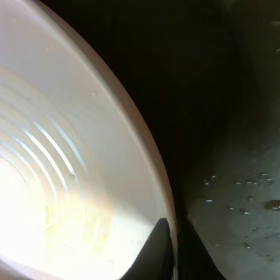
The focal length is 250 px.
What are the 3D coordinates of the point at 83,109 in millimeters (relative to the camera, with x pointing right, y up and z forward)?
(-20, 11, 95)

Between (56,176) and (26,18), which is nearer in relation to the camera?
(26,18)

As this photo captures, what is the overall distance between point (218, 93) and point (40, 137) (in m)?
0.074

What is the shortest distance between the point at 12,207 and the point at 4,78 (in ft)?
0.224

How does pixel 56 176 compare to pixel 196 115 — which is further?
pixel 56 176

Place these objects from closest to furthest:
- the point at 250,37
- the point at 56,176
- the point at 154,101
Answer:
the point at 250,37, the point at 154,101, the point at 56,176

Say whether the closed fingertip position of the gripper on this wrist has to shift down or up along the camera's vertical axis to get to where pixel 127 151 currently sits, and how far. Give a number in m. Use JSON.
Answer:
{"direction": "up", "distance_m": 0.030}

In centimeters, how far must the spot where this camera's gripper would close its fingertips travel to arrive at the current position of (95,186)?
3.7

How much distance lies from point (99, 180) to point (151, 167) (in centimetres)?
2.5

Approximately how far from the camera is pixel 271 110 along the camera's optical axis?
0.227ft

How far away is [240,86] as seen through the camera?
7.1 centimetres

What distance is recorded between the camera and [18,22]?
0.091 m

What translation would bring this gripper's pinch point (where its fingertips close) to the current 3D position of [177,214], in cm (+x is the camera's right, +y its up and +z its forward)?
(0.2, 0.5, 0.6)

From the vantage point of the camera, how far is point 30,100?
104 millimetres

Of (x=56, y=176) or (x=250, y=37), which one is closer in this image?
(x=250, y=37)

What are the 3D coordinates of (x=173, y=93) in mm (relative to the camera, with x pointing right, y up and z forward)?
(11, 15, 80)

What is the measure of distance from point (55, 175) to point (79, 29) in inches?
2.44

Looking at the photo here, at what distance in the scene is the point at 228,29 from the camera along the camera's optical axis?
2.58 inches

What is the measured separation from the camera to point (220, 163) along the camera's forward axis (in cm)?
8.3

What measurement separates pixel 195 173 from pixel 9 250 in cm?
12.8

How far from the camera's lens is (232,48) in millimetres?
67

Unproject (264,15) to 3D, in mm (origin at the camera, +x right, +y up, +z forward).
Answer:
(32, 32, 61)

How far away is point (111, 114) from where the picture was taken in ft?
0.299

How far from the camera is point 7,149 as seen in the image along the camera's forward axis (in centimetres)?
12.0

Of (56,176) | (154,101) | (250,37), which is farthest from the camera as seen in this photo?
(56,176)

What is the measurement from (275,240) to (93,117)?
81 mm

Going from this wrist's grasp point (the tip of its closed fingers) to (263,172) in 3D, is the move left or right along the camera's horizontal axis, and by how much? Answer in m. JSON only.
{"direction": "right", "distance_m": 0.028}
